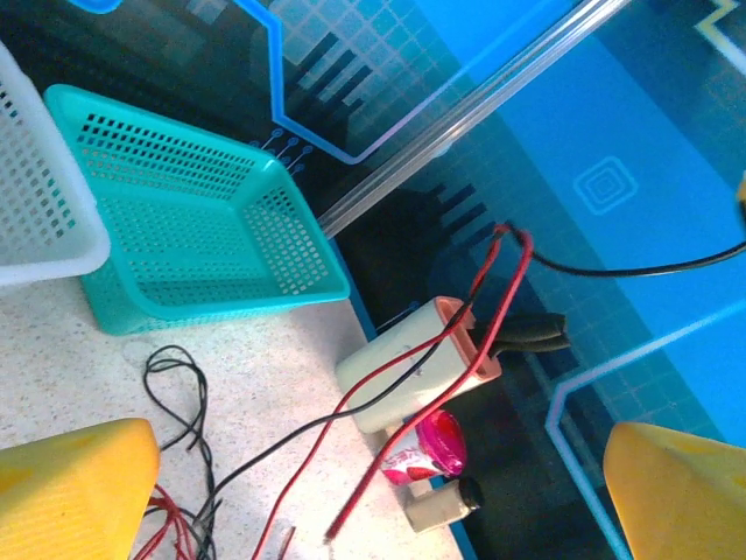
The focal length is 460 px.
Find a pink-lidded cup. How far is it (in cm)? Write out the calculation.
Position in the image: (434, 449)
Edge pixels: (398, 484), (460, 429)
Size in pixels = √((460 − 398)² + (484 − 429)²) = 83 px
Actual size ≈ 12.1 cm
Depth = focal length × actual size ÷ size in pixels = 460 × 12.1 ÷ 83 = 67.1 cm
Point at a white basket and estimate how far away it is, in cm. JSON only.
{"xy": [53, 232], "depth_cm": 37.1}
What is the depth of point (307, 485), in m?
0.537
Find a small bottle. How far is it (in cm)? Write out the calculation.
Position in the image: (455, 501)
Edge pixels: (409, 522), (479, 488)
Size in pixels = √((479 − 409)² + (522 − 488)²) = 78 px
Actual size ≈ 11.4 cm
Depth = focal length × actual size ÷ size in pixels = 460 × 11.4 ÷ 78 = 67.2 cm
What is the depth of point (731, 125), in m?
0.630
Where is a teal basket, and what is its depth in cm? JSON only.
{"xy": [218, 239], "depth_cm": 65.6}
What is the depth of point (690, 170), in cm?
65.1
